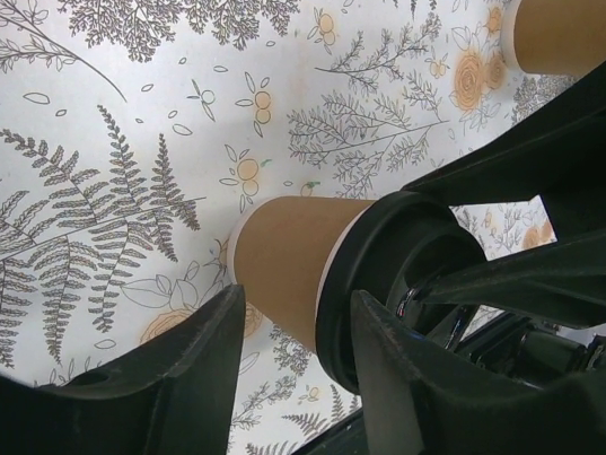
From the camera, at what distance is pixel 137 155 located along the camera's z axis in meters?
0.197

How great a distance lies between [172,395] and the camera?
2.67 inches

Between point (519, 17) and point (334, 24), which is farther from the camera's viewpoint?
point (519, 17)

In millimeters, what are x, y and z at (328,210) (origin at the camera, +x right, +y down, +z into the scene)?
(11, -7, 185)

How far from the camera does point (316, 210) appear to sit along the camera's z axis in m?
0.191

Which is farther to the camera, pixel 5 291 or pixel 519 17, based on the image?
pixel 519 17

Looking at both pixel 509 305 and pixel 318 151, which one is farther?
pixel 318 151

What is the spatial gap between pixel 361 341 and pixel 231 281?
13.2cm

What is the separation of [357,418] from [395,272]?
0.234 metres

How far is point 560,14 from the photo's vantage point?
0.328 metres

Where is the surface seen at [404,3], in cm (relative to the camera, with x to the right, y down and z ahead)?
(6.5, -14.3, 28.9)

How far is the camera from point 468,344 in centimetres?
43.6

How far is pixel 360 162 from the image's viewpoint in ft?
0.946

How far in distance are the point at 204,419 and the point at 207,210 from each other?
14.5 cm

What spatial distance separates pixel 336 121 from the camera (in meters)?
0.269

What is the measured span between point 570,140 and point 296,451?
10.07 inches

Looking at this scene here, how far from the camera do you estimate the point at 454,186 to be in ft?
0.594

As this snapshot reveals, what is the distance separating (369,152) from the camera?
0.959ft

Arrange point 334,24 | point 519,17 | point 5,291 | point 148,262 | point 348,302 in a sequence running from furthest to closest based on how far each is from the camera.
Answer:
point 519,17 > point 334,24 > point 148,262 > point 5,291 > point 348,302

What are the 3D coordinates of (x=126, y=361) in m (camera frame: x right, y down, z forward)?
(-0.033, 0.026, 0.083)

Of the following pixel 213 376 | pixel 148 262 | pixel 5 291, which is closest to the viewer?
pixel 213 376

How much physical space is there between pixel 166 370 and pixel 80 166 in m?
0.135

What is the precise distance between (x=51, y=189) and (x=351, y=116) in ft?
0.567
